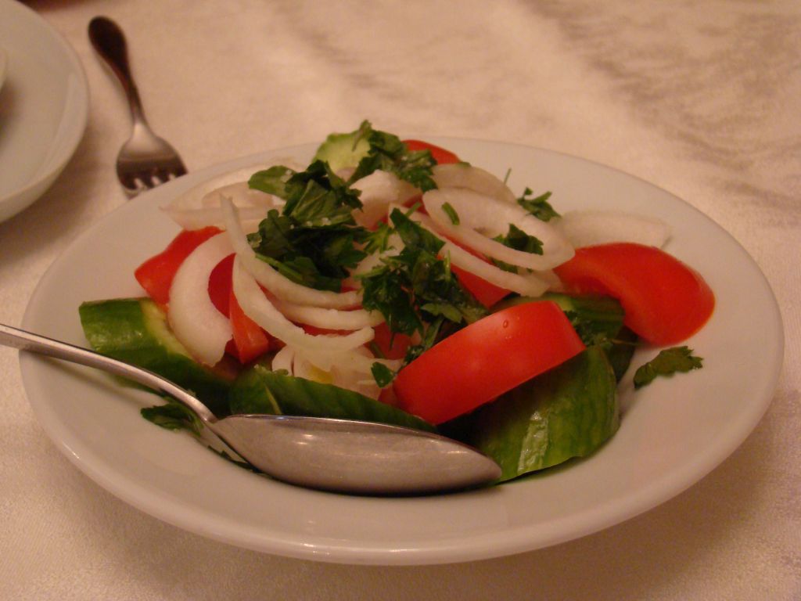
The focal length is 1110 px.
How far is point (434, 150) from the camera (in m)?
0.386
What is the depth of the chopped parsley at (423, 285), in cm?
32.1
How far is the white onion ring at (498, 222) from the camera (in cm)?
34.4
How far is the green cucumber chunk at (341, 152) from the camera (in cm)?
39.1
